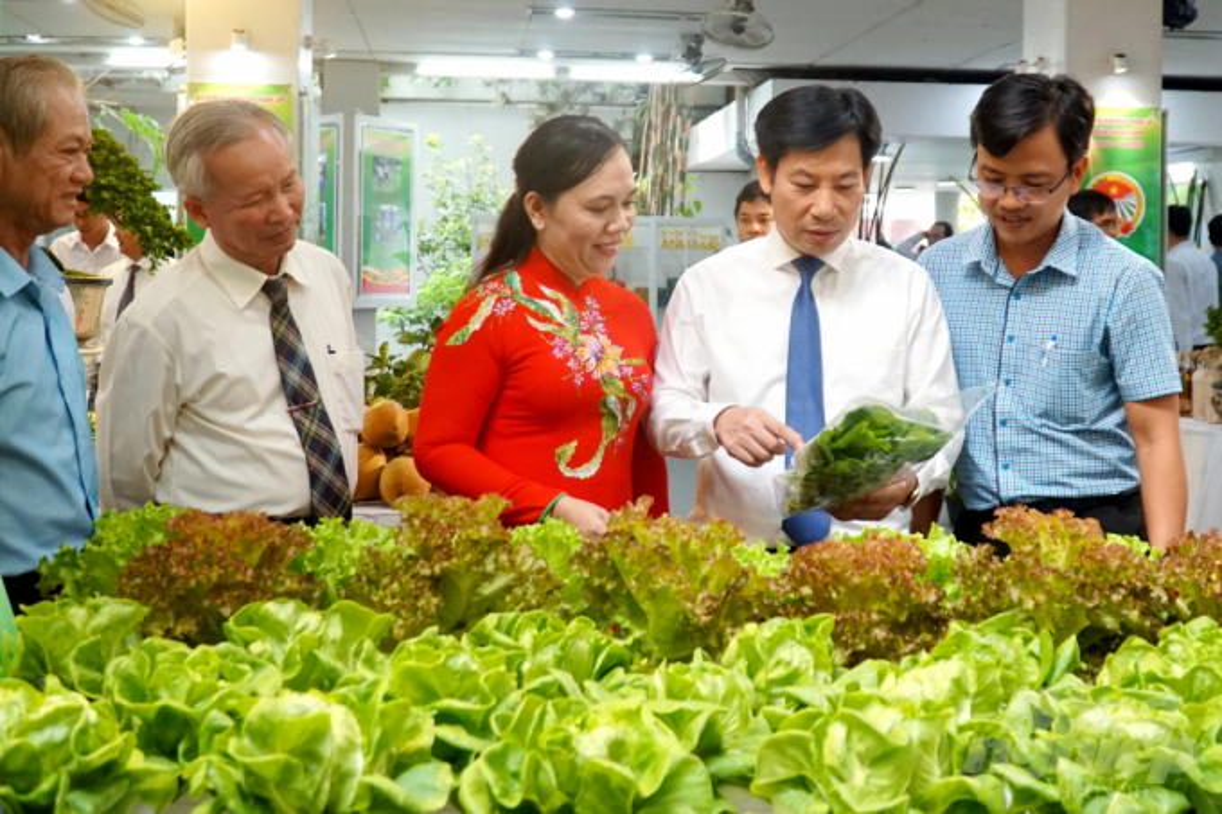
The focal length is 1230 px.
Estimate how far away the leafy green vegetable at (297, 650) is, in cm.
122.8
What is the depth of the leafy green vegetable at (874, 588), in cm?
133.5
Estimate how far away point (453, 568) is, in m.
1.396
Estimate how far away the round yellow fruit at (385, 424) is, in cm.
406.2
